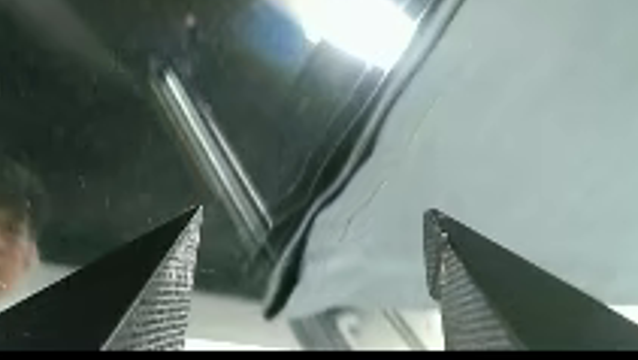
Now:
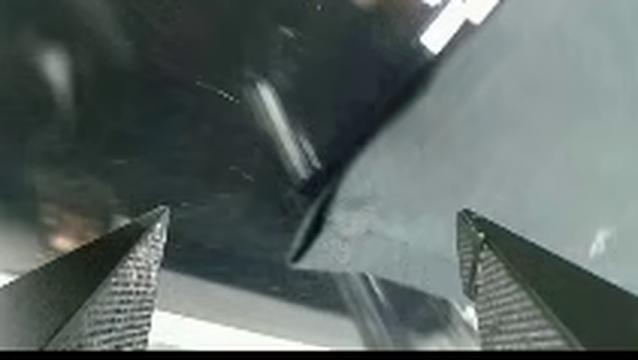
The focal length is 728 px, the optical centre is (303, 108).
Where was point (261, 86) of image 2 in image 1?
moved
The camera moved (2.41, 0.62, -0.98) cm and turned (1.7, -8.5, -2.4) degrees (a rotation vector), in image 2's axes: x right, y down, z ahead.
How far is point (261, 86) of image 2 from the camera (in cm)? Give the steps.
Match in image 1: it moved, so can't triangulate
Estimated depth ≈ 21.1 cm
